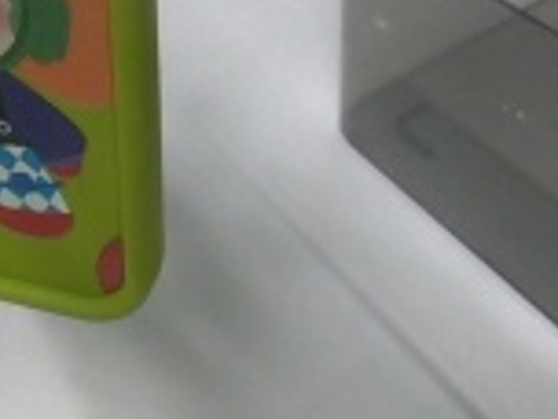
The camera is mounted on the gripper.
In this image, the depth of point x=416, y=192 is roughly 29 centimetres.
The camera sees point x=16, y=406 at a depth of 25 centimetres.
Seen from the camera, of point x=512, y=233 and point x=97, y=64 the further one is point x=512, y=233.
The vector from point x=501, y=34 to point x=97, y=64 has a length of 12 centimetres.
